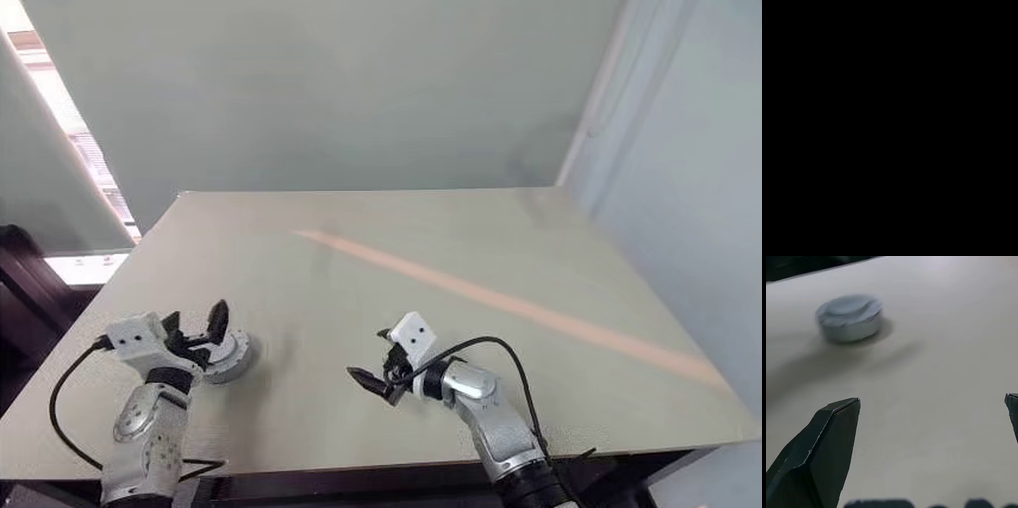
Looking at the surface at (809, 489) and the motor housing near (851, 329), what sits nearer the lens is the surface at (809, 489).
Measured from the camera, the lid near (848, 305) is 298 millimeters away.
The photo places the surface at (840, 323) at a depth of 281 millimeters.
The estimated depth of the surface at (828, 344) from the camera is 298 millimeters.
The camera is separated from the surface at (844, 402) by 96 millimeters.
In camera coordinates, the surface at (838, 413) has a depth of 79 millimeters.
